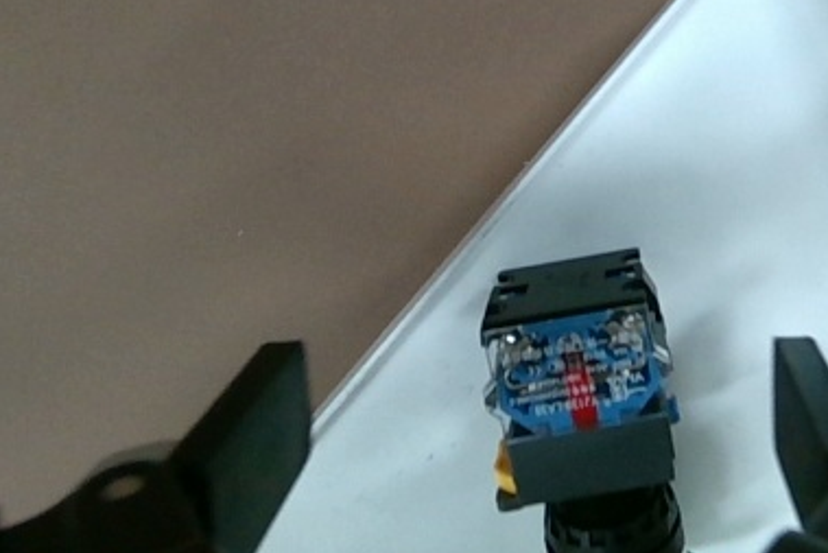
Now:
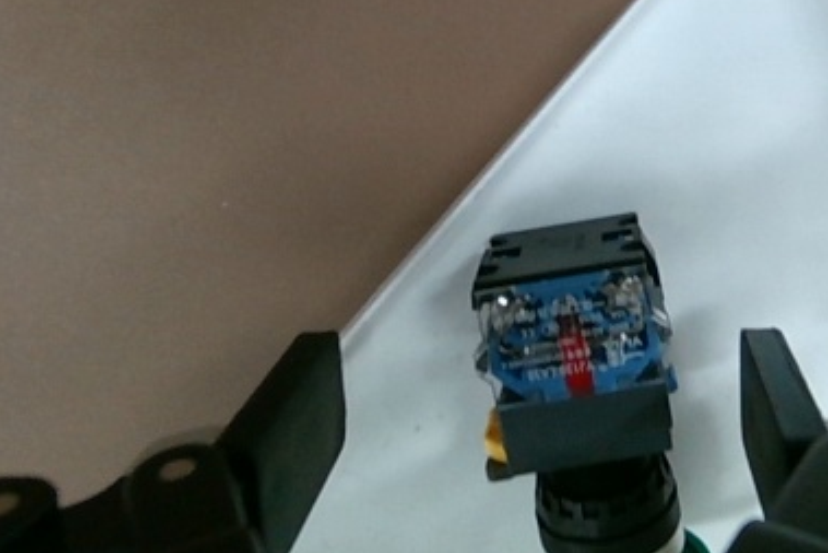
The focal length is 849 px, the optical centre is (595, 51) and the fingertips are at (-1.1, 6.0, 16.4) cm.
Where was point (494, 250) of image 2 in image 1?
[502, 286]
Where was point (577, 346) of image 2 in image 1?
[582, 382]
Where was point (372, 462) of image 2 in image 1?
[386, 489]
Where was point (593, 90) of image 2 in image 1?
[594, 131]
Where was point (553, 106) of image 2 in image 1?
[557, 148]
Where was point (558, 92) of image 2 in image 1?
[561, 135]
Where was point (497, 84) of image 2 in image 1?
[503, 113]
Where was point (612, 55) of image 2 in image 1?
[612, 98]
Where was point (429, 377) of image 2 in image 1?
[441, 406]
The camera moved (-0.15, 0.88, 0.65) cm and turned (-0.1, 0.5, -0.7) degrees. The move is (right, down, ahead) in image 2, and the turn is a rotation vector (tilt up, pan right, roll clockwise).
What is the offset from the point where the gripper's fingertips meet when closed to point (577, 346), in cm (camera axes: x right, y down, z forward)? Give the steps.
In image 1: (582, 382)
Lens distortion: small
Corrected for the turn = (582, 382) rotated by (0.1, -0.5, 0.7) degrees = (571, 380)
Parallax in y = 380 - 346 = 34 px
Pixels from centre = 380 - 51 = 329 px
Depth = (focal length × move down - pixels from centre × move ahead) / parallax = (849 × 0.88 - 329 × 0.65) / 34 = (747.12 - 213.85) / 34 = 533.27 / 34 = 15.7 cm
Right of the camera = (x - centre x) × depth / focal length = (577 - 595) × 15.7 / 849 = -0.3 cm
Down from the camera = (y - centre y) × depth / focal length = (346 - 51) × 15.7 / 849 = 5.5 cm
From the fingertips = (right, down, depth) - fingertips = (-0.3, 5.5, 15.7) - (-1.1, 6.0, 16.4) = (0.8, -0.5, -0.7) cm
Between the fingers? yes
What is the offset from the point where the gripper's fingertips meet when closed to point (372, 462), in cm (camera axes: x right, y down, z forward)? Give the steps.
In image 1: (386, 489)
Lens distortion: small, but the point shifts too little to triangulate reliably
Estimated depth ≈ 18.5 cm
Right of the camera = (x - centre x) × depth / focal length = (372 - 595) × 18.5 / 849 = -4.9 cm
Down from the camera = (y - centre y) × depth / focal length = (462 - 51) × 18.5 / 849 = 9.0 cm
From the fingertips = (right, down, depth) - fingertips = (-4.9, 9.0, 18.5) - (-1.1, 6.0, 16.4) = (-3.8, 3.0, 2.1) cm
Between the fingers? no
